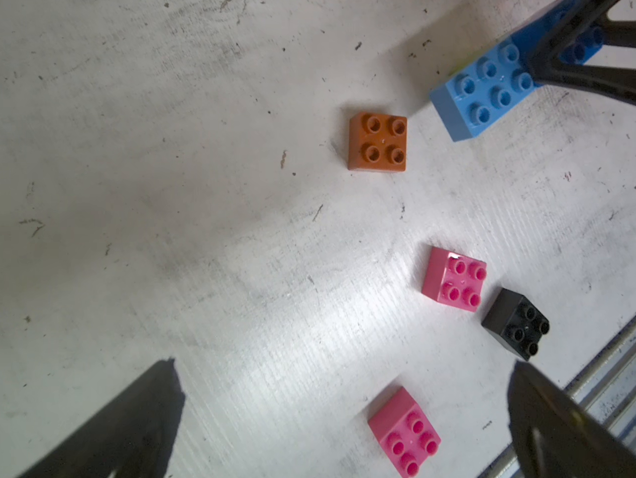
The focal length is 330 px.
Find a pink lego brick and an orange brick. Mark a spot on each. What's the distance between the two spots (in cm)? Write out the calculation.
Pink lego brick: at (406, 436), depth ≈ 20.2 cm
Orange brick: at (376, 131), depth ≈ 19.4 cm
Difference in the image plane ≈ 17.3 cm
Depth difference = 20.2 − 19.4 = 0.8 cm
Straight-line distance = √(difference in the image plane² + depth difference²) = √(17.3² + 0.8²) = 17.3 cm
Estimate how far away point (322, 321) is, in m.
0.207
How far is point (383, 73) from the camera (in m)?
0.221
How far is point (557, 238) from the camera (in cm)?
26.4
